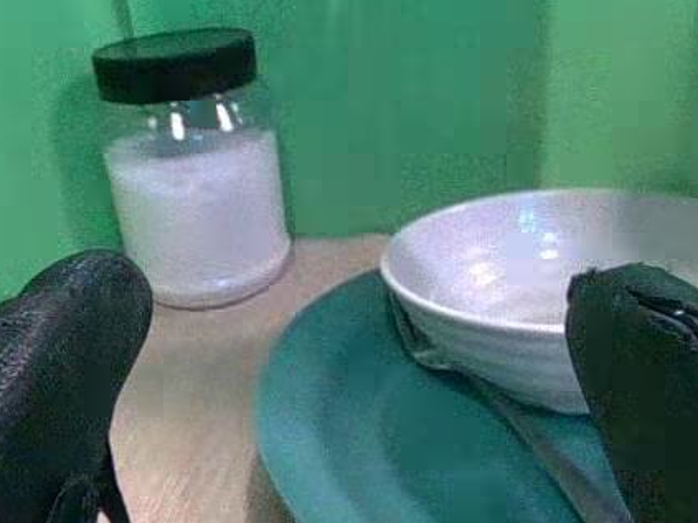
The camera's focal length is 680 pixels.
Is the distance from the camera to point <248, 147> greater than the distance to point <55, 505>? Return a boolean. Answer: True
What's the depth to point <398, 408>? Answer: 0.296 m
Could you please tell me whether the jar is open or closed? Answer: Closed with a lid
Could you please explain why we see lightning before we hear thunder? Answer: Light travels much faster than sound, so the flash reaches us first.
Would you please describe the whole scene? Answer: A clear jar with a dark lid and white contents stands on a light surface in front of a green background. Beside it, a pale bowl and a metal utensil rest on a teal plate. Dark gripper fingers are visible at the left and right edges.
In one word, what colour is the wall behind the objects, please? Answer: Green
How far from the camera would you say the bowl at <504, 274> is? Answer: 0.347 m
